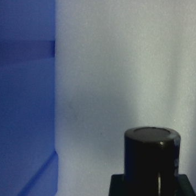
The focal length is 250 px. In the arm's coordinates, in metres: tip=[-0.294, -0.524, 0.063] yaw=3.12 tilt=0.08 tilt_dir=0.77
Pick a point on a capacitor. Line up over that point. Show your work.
Capacitor: at (151, 173)
Going straight down, the gripper lands at: (148, 155)
Error right in the image ~ 0.001 m
Error up in the image ~ 0.029 m (measured parallel to the ground, though from here the point appears below the landing spot)
Image right, in the arm's axes = (cos(yaw), sin(yaw)) = (cos(3.12), sin(3.12)) = (-1.000, 0.022)
Image up, in the arm's axes = (-sin(yaw), cos(yaw)) = (-0.022, -1.000)
Move = error right * image right + error up * image up = 0.001 * (-1.000, 0.022) + 0.029 * (-0.022, -1.000) = (-0.002, -0.029) m
Goal = tip + move = (-0.294, -0.524) + (-0.002, -0.029) = (-0.296, -0.553) m
Length of the move = sqrt((-0.002)**2 + (-0.029)**2) = 0.029 m
Lined up to begin with (within 0.02 m)? 0.029 >= 0.02, so no
